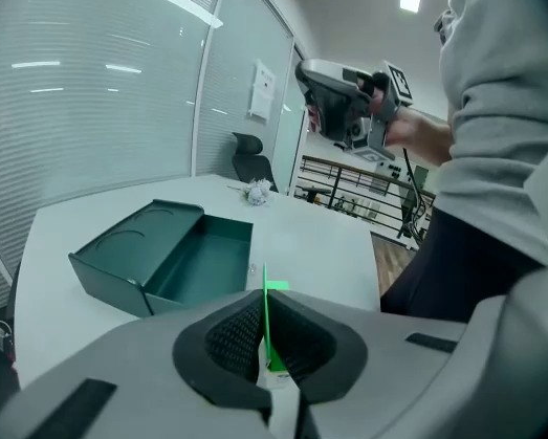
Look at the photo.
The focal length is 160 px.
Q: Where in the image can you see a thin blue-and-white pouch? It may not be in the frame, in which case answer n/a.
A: n/a
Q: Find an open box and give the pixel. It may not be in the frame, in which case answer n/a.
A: x=170, y=257
